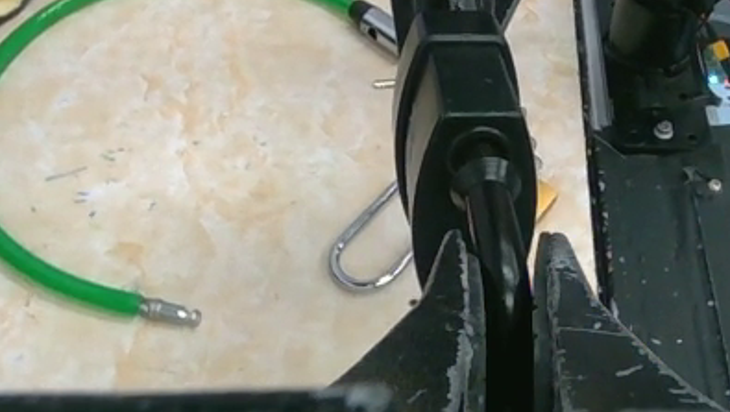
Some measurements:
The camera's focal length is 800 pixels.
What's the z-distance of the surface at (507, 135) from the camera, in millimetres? 167 millimeters, roughly.
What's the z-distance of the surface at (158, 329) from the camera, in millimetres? 468 millimeters, roughly.
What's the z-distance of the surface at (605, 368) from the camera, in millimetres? 88 millimeters, roughly.
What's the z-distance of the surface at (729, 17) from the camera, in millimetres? 600 millimeters, roughly.
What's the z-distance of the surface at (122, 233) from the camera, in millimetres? 508 millimeters, roughly.
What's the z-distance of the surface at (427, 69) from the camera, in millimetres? 182 millimeters, roughly.
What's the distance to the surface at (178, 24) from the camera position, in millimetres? 622 millimeters or so.
